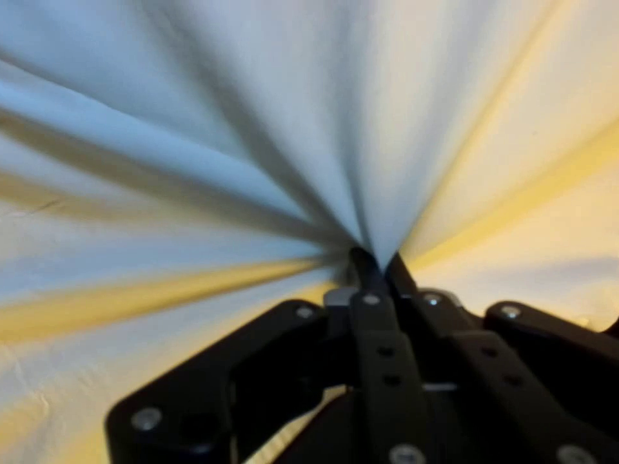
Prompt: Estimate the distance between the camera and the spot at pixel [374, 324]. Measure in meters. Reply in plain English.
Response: Maybe 0.113 m.

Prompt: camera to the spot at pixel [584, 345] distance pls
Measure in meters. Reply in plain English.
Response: I'd estimate 0.109 m.

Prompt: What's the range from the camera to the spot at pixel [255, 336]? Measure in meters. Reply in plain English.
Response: I'd estimate 0.110 m.

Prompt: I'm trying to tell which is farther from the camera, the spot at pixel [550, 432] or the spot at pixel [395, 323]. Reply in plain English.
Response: It would be the spot at pixel [395, 323].

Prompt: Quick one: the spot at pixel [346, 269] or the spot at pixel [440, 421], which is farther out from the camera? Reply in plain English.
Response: The spot at pixel [346, 269] is deeper.

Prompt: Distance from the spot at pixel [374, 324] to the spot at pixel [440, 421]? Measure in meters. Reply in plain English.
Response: Just about 0.030 m.

